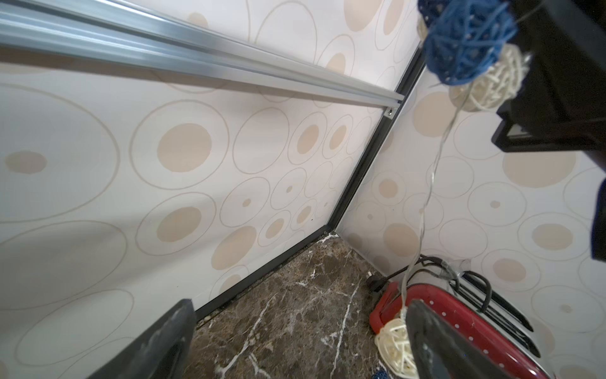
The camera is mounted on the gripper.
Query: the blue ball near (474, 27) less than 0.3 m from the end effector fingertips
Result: Yes.
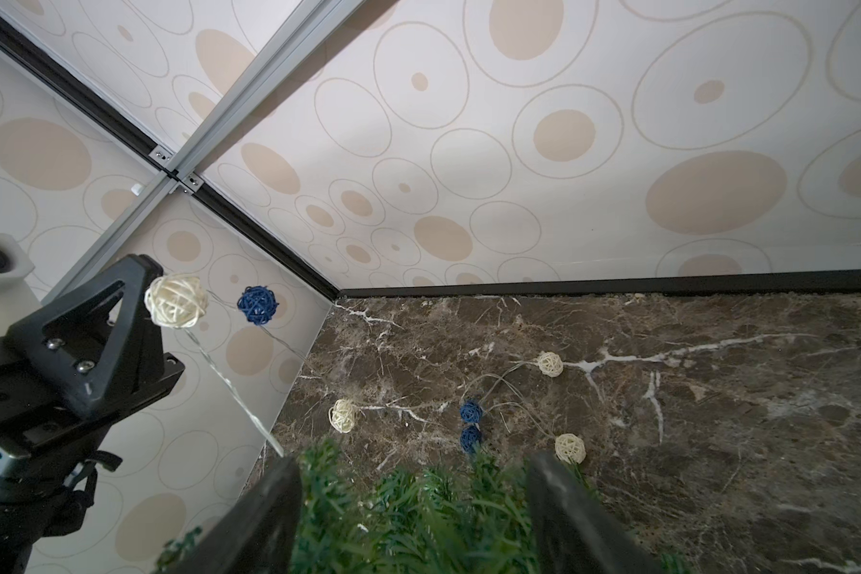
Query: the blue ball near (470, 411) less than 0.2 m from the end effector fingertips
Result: No.
